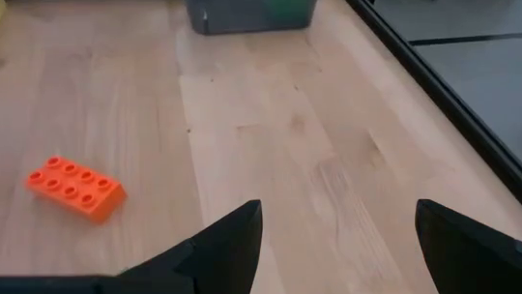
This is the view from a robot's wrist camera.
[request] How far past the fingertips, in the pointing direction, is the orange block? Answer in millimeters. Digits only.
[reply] 118
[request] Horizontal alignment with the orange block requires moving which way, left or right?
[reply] left
